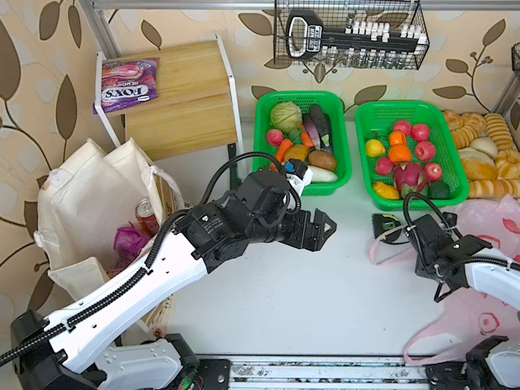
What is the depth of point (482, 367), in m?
0.650
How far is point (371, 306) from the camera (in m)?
0.857
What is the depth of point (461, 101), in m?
1.200
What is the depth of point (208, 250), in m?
0.471
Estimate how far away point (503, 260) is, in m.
0.557
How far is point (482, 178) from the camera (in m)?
1.039
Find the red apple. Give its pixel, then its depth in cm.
(426, 152), 106.8 cm
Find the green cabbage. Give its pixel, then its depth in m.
(286, 115), 1.117 m
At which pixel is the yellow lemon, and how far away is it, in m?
(374, 148), 1.091 m
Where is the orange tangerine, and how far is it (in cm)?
(400, 153), 106.2 cm
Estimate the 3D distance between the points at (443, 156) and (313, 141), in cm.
37.5
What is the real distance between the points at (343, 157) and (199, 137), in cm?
39.3
